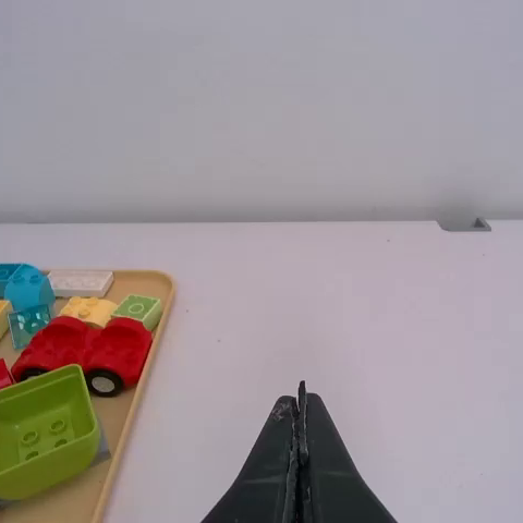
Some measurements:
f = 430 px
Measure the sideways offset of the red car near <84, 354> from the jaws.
0.160 m left, roughly.
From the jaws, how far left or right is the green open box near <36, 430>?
0.163 m left, approximately.
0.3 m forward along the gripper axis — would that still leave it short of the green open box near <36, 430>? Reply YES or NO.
NO
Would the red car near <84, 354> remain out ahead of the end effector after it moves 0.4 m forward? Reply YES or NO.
NO
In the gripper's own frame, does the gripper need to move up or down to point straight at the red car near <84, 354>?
In the gripper's own frame, pointing straight at the red car near <84, 354> requires the gripper to move down.
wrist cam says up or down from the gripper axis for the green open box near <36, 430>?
Shift down, then it points at the green open box near <36, 430>.
